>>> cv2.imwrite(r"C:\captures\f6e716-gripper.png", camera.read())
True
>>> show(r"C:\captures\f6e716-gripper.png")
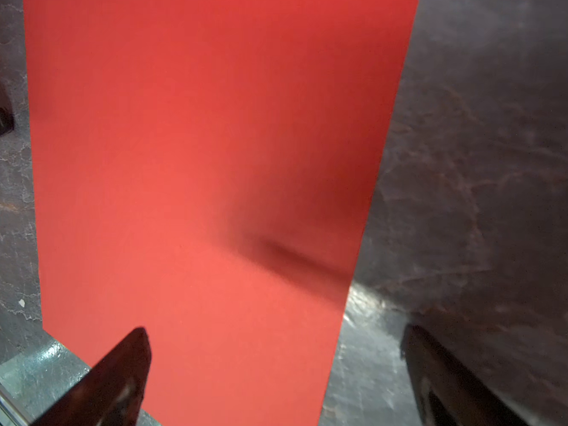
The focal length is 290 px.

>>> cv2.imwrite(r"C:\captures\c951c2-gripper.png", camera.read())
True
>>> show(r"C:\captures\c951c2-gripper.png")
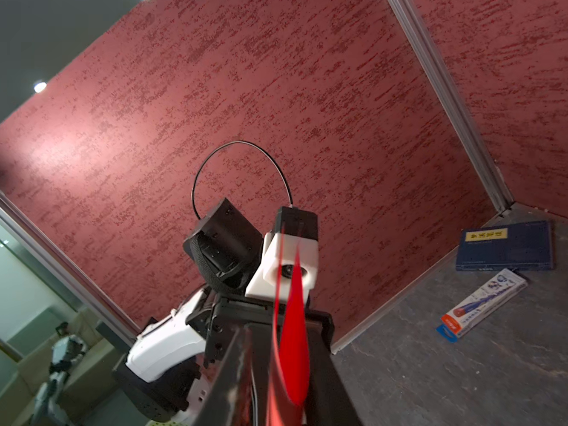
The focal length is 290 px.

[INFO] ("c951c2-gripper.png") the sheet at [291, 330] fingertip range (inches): 0.8
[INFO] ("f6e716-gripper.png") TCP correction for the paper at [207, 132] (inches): left by 1.2, up by 2.0
